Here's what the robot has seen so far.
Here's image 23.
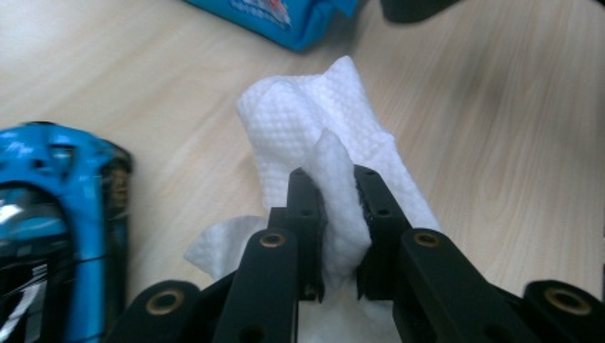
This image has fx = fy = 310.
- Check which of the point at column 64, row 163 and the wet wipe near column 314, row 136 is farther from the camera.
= point at column 64, row 163
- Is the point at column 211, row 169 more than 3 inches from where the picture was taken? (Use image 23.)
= yes
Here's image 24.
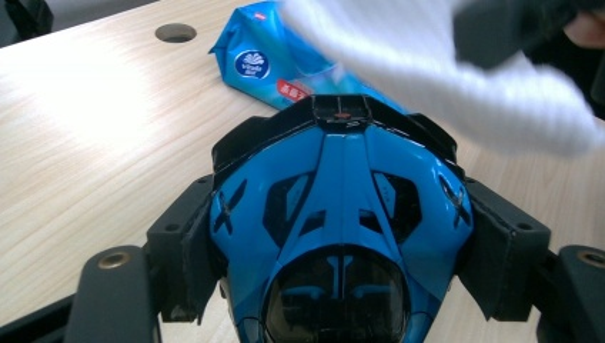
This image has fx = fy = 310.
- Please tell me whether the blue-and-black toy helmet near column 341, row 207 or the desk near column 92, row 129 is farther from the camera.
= desk
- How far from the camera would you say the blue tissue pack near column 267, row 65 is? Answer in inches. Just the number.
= 11.9
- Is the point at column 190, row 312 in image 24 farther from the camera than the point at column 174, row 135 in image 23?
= no
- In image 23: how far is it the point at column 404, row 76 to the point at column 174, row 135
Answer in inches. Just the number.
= 5.9
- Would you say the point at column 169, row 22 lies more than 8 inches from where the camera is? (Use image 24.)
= yes
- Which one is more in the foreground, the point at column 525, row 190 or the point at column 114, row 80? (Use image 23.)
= point at column 114, row 80
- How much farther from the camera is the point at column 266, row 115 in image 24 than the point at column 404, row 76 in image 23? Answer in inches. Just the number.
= 4.3
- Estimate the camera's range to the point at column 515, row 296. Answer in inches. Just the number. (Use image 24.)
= 2.7
